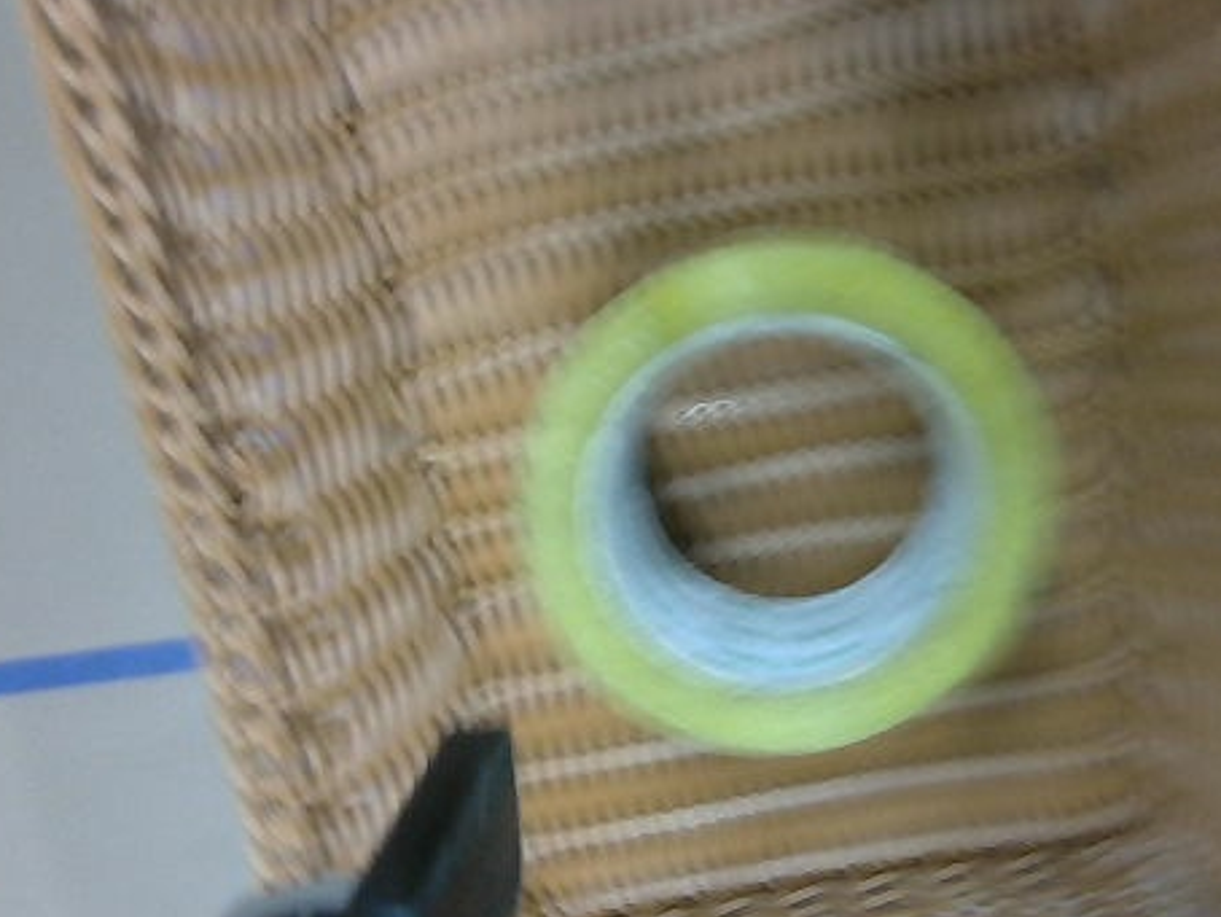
Determine whether the tape at pixel <730, 668> is wider than 20 cm. -> no
